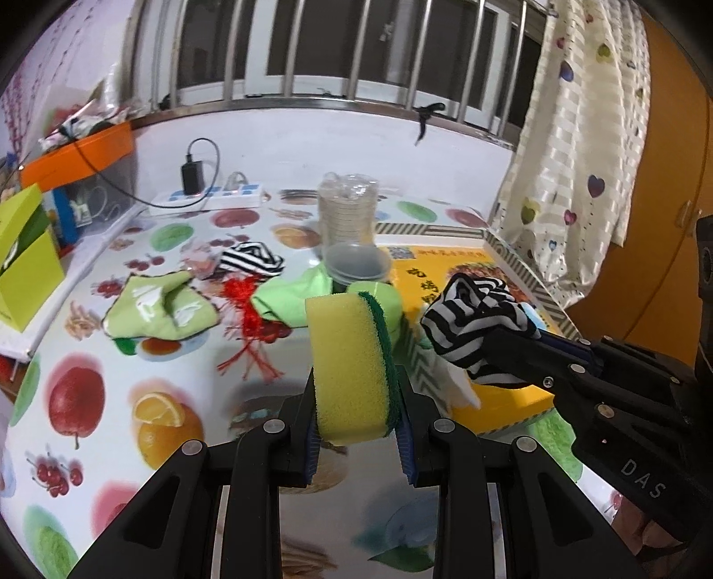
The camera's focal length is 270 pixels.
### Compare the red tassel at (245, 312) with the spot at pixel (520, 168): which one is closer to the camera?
the red tassel at (245, 312)

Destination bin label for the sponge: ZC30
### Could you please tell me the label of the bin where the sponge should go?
The sponge should go in the bin labelled ZC30.

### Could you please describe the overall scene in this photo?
A table with a fruit-patterned cover stands by a barred window, with a patterned curtain on the right. On it are crumpled cloths, a red tassel, clear plastic containers, a power strip and a shallow box with a yellow printed surface. In the foreground, black grippers hold a yellow and green sponge and a striped cloth.

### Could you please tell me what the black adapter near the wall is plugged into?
The black adapter is plugged into the white power strip.

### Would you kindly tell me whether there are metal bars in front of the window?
Yes, there are.

